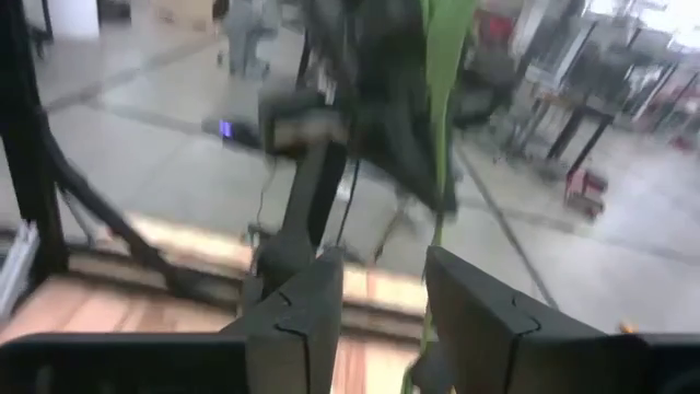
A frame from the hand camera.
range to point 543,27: 4.244 metres.
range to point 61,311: 0.529 metres.
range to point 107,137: 2.370 metres.
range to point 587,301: 2.418 metres.
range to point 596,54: 4.154 metres.
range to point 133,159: 2.266 metres.
